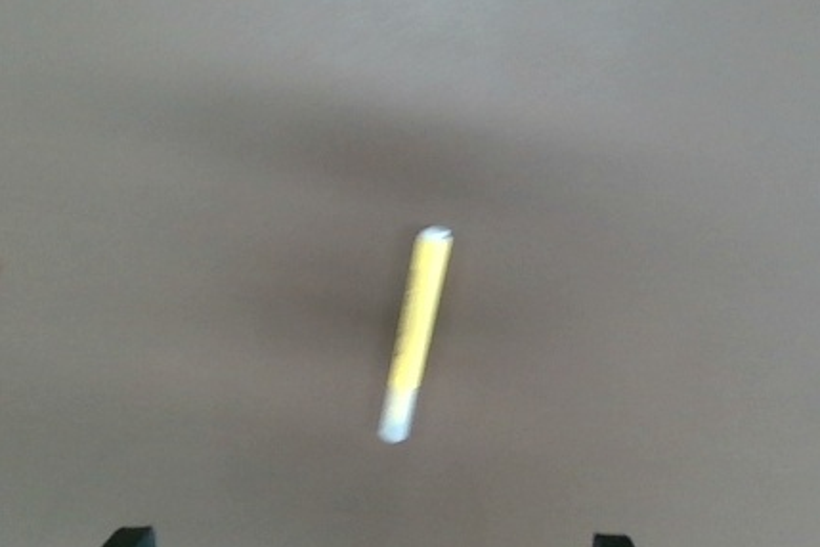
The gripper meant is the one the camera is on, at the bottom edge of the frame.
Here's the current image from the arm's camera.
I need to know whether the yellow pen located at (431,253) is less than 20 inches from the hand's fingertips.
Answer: Yes
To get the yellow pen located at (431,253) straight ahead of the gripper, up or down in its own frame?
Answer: Up
